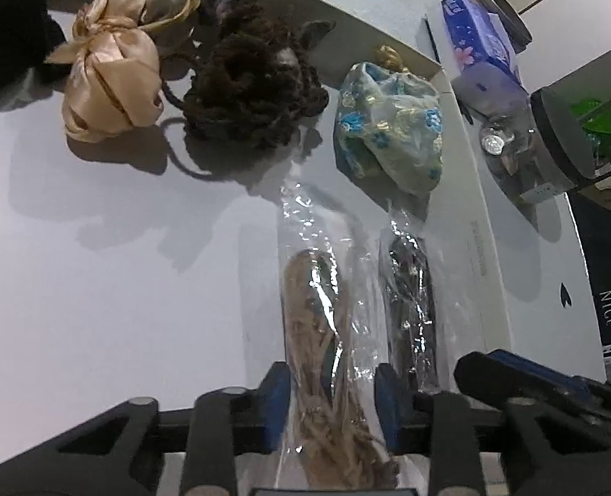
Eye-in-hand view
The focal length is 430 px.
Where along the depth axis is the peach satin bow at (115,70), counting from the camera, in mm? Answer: 147 millimeters
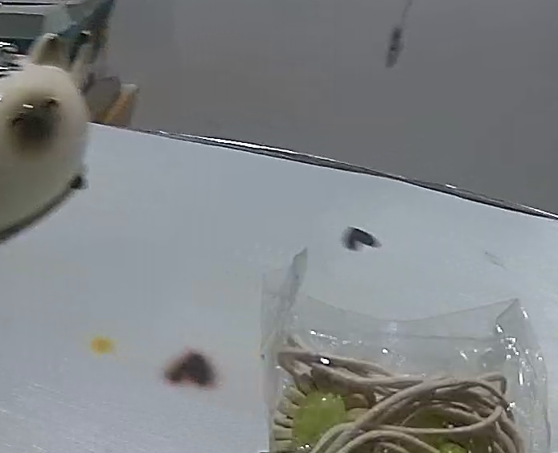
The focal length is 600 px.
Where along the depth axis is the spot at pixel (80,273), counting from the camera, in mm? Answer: 412 millimeters
